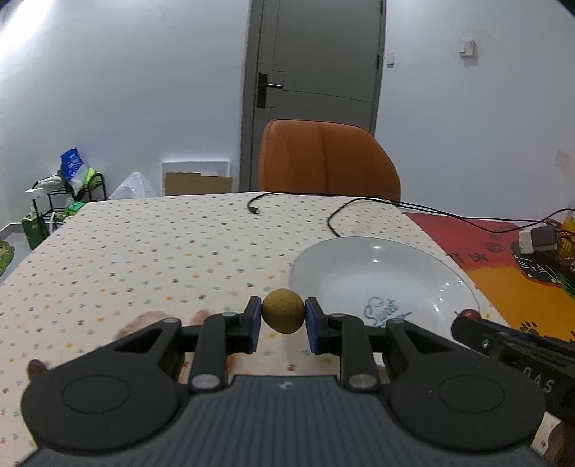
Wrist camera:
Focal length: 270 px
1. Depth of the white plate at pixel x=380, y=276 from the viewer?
roughly 12.2 inches
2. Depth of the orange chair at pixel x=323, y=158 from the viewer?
roughly 28.5 inches
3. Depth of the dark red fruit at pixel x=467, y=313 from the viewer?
roughly 6.2 inches
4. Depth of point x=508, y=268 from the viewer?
roughly 14.6 inches
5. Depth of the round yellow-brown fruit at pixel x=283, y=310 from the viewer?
roughly 5.2 inches
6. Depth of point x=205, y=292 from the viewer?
roughly 10.9 inches
